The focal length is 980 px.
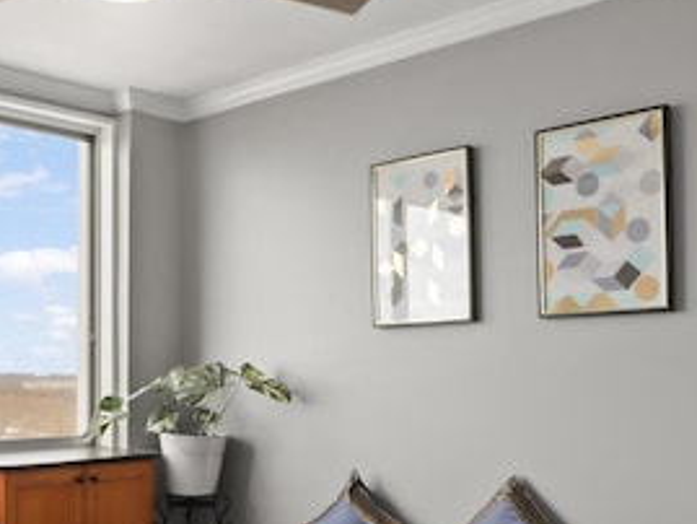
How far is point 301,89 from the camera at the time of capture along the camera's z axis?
4634 millimetres

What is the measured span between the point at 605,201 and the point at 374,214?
3.35 ft

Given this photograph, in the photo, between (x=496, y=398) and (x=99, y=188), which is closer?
(x=496, y=398)

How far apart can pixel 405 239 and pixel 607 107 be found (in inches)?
36.2

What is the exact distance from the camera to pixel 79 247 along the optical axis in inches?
191

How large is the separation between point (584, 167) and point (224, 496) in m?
2.27

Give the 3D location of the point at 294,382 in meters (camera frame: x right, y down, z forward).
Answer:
(-0.25, 0.55, 4.49)

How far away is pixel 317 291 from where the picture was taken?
4463mm

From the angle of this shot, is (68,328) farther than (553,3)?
Yes

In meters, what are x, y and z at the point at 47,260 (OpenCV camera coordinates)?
(-1.46, -0.01, 4.68)

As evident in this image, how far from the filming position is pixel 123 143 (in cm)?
487

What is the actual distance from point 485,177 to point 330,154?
81 centimetres

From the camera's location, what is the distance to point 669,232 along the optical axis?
3488 mm

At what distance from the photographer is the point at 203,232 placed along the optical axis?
496 cm

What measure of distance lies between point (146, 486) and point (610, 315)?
219 cm

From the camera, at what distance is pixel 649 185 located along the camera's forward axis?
11.6 ft

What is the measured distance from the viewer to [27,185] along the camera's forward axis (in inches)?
183

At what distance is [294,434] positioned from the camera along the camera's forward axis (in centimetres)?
446

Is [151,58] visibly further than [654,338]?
Yes

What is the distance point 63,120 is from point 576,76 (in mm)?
2381

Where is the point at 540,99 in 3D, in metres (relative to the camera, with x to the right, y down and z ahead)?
(0.68, -0.58, 3.87)
